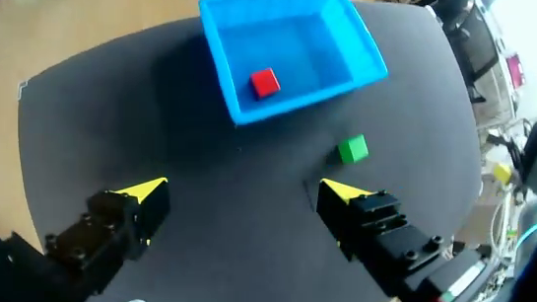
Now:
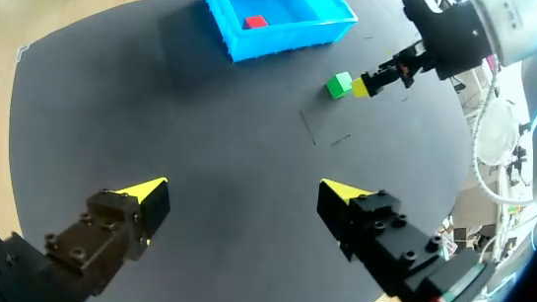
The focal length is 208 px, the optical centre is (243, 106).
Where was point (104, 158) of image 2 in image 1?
hidden
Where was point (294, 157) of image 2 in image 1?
[289, 225]
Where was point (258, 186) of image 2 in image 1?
[252, 248]
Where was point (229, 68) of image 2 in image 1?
[231, 132]
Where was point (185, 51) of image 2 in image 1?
[185, 109]
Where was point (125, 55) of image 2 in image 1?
[122, 110]
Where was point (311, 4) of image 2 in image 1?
[335, 35]
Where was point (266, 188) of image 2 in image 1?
[259, 250]
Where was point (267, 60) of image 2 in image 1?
[275, 120]
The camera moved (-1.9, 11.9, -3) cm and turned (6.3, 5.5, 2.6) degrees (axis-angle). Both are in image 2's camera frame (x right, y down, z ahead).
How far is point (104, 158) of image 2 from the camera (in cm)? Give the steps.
Same point in image 1: hidden, so can't triangulate
Depth by eye ≈ 21.7 cm
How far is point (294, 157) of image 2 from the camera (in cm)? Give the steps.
Same point in image 1: (289, 225)
Lens distortion: too large to triangulate
Depth by eye ≈ 26.1 cm
